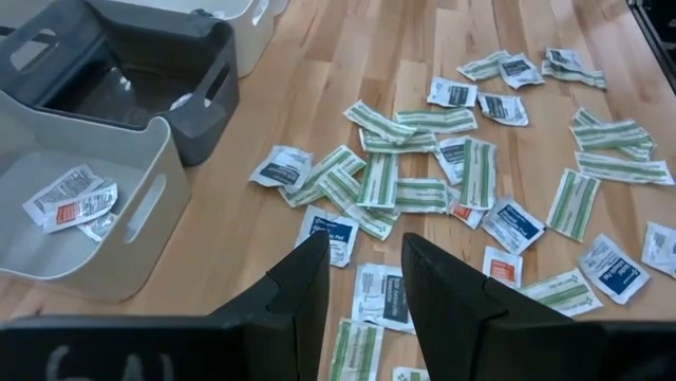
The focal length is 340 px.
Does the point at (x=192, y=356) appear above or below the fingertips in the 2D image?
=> Below.
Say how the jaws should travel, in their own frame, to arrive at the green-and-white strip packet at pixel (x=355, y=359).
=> Right 0.1 cm, down 14.5 cm and forward 9.7 cm.
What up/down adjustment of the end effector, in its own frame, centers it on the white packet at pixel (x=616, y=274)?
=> Down 11.4 cm.
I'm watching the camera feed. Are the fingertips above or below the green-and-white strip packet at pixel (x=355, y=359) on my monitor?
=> Above.
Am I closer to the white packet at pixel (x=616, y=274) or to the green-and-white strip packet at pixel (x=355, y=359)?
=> The green-and-white strip packet.
